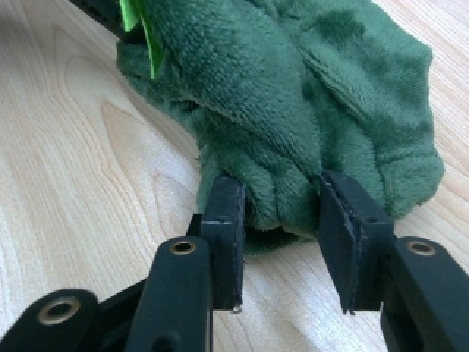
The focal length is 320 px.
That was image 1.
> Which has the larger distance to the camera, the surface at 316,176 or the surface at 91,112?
the surface at 91,112
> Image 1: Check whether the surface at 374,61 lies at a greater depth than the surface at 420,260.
yes
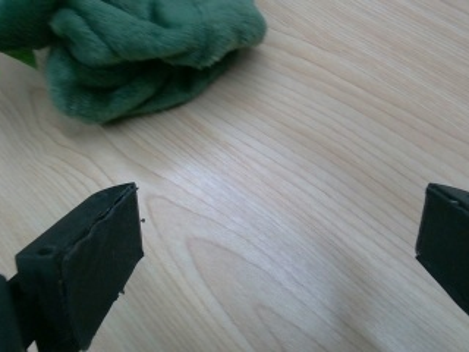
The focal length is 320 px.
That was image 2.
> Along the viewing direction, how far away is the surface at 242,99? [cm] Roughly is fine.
17 cm
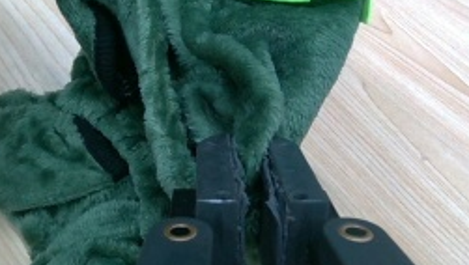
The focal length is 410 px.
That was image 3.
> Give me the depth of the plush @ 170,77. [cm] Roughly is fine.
12 cm
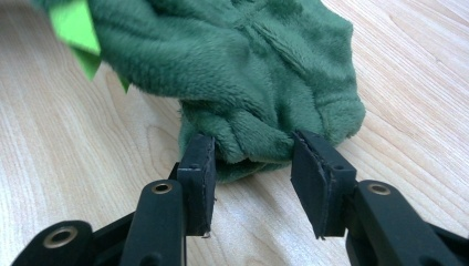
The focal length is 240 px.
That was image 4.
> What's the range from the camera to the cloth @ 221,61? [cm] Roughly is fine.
9 cm
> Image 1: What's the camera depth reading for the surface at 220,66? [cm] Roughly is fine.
9 cm
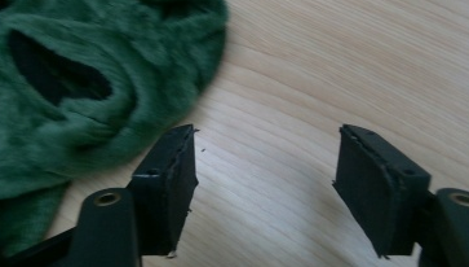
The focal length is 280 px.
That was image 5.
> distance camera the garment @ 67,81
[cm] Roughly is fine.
12 cm
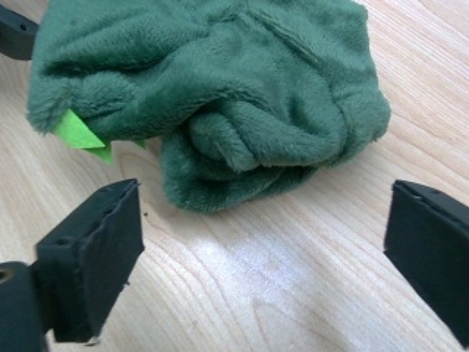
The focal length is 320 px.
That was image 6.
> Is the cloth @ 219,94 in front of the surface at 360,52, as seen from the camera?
yes
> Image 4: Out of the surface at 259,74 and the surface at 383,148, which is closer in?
the surface at 259,74
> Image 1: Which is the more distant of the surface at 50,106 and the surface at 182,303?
the surface at 50,106
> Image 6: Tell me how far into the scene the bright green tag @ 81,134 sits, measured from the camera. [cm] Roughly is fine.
11 cm
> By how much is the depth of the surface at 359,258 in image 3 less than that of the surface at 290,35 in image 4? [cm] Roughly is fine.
4 cm
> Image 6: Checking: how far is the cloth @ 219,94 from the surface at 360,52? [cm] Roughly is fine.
7 cm
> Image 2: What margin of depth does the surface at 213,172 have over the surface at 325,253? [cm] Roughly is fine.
2 cm
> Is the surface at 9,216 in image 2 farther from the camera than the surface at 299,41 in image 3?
yes
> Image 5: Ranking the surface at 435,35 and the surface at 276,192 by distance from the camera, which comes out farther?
the surface at 435,35
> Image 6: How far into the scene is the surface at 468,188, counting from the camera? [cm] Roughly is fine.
16 cm
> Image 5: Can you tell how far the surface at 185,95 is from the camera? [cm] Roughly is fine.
14 cm
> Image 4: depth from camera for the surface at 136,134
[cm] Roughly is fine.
15 cm
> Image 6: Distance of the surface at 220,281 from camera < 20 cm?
yes
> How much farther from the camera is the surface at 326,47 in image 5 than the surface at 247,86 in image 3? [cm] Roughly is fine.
5 cm
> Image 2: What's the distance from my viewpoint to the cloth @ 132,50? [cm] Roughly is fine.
13 cm
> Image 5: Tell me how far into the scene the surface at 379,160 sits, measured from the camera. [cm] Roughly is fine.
7 cm
